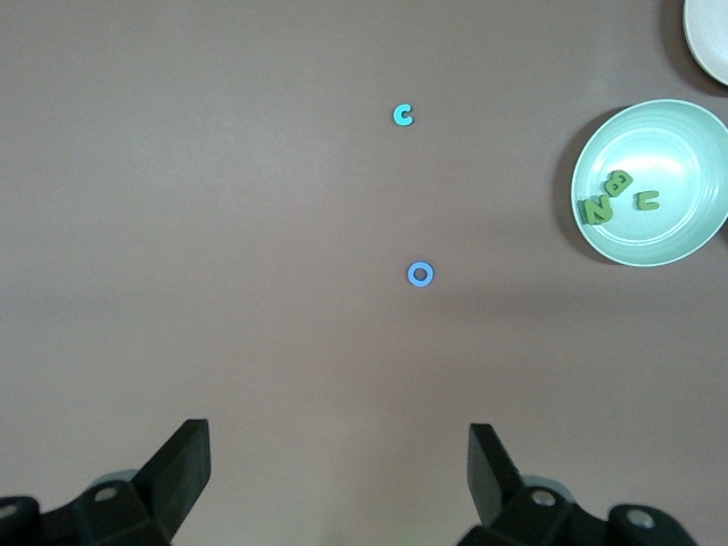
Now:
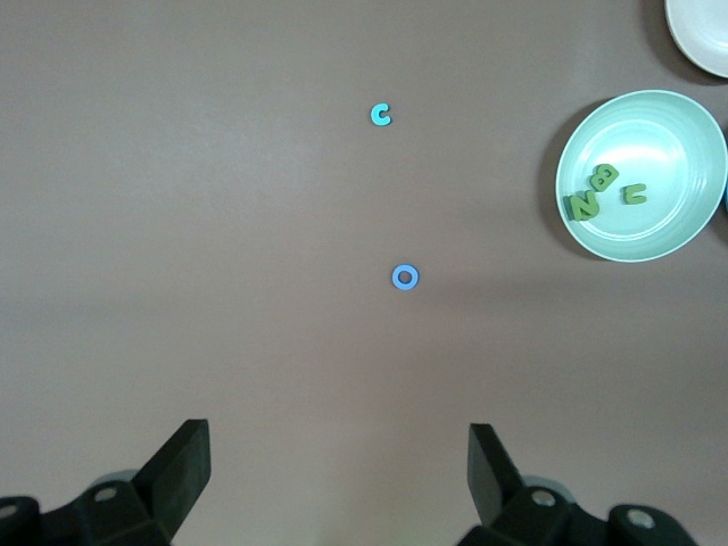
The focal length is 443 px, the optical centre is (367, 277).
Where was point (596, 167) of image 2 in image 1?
[611, 173]
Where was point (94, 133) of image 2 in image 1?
[123, 123]
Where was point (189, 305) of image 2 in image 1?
[207, 295]
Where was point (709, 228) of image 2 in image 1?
[719, 235]
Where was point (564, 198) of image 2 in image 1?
[579, 202]
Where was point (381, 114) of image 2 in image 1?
[404, 114]
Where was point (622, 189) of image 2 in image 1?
[636, 195]
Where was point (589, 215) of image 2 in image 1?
[603, 219]
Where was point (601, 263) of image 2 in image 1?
[612, 266]
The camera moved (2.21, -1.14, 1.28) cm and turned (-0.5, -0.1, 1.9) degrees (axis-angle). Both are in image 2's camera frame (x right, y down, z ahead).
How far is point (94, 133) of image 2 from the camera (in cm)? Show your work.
In image 1: (123, 123)
Lens distortion: small
With the camera's turn undone = (123, 123) rotated by (0.5, 0.1, -1.9) degrees = (118, 127)
Parallax in x = 118 - 94 = 24 px
Pixels from centre = 118 - 367 = -249 px
Depth = (focal length * move right - pixels from centre * move ahead) / parallax = (443 * 2.21 - (-249) * 1.28) / 24 = (979.03 - (-318.72)) / 24 = 1297.75 / 24 = 54.1 cm
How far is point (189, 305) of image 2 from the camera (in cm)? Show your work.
In image 1: (207, 295)
Lens distortion: small
With the camera's turn undone = (207, 295) rotated by (0.5, 0.1, -1.9) degrees = (209, 296)
Parallax in x = 209 - 189 = 20 px
Pixels from centre = 209 - 367 = -158 px
Depth = (focal length * move right - pixels from centre * move ahead) / parallax = (443 * 2.21 - (-158) * 1.28) / 20 = (979.03 - (-202.24)) / 20 = 1181.27 / 20 = 59.1 cm
